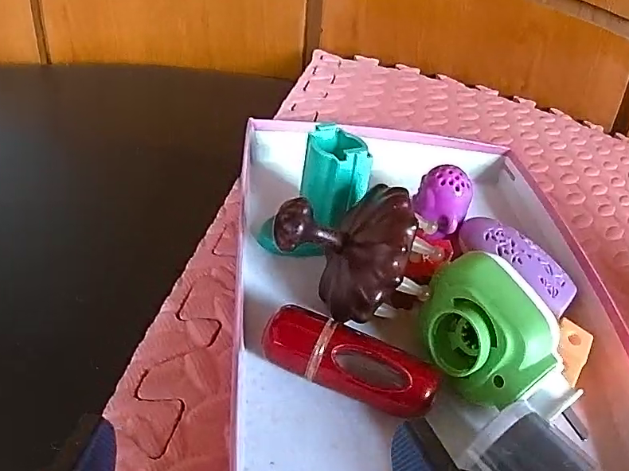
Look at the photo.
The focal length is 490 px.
After rotating the image 360 degrees, does the green toy @ column 487, row 333 appear to the left of the red toy @ column 333, row 355?
no
If the green toy @ column 487, row 333 is tapped gently on its right side as the camera sees it, so it shifts a bit, are the red toy @ column 333, row 355 and the green toy @ column 487, row 333 further apart or closer together afterwards?
closer together
